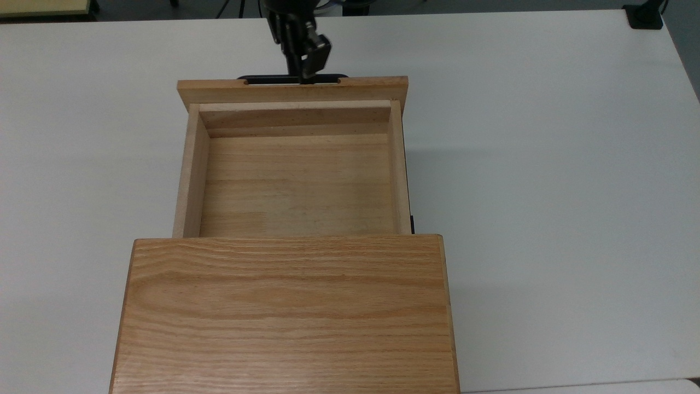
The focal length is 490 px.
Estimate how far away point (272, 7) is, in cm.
57.5
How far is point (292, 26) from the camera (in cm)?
60.4
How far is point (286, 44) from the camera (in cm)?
65.9
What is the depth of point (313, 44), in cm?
58.7
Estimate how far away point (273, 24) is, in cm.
66.4
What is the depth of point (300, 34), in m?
0.602
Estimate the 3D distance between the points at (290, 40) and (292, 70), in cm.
7.9
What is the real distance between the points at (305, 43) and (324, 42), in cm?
5.6
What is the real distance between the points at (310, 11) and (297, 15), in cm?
1.7
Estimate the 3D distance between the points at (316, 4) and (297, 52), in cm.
7.1
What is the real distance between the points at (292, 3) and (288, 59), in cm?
12.2
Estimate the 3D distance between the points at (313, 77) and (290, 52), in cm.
4.8
